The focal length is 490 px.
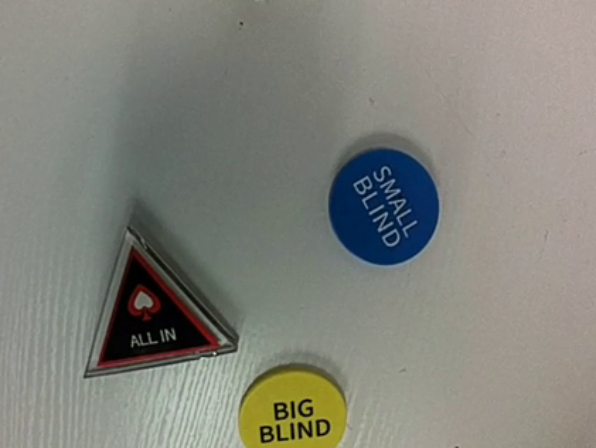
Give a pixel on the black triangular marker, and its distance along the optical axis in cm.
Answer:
(153, 315), 19.7 cm

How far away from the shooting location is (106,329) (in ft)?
0.643

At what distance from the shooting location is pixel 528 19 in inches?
8.75

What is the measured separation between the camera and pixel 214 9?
203 mm

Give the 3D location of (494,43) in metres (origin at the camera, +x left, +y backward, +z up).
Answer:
(-0.100, -0.220, 0.089)

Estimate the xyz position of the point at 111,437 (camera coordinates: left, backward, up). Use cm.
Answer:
(8.6, -20.3, -10.1)

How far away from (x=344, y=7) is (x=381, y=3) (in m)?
0.018

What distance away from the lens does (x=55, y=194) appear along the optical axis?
19.7 cm

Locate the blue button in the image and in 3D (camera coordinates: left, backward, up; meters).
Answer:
[384,206], at (-0.038, -0.210, 0.008)

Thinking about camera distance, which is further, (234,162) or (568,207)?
(568,207)

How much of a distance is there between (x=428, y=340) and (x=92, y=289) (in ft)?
0.510

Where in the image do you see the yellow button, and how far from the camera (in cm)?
(292, 417), 20.8 cm

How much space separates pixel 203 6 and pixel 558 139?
0.607 ft

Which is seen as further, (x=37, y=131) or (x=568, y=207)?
(x=568, y=207)

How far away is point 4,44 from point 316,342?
0.203 metres

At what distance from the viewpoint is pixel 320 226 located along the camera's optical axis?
0.211 meters

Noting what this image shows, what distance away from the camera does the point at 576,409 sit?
0.233 meters

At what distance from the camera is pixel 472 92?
0.219 meters

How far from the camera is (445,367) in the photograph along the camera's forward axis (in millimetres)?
221
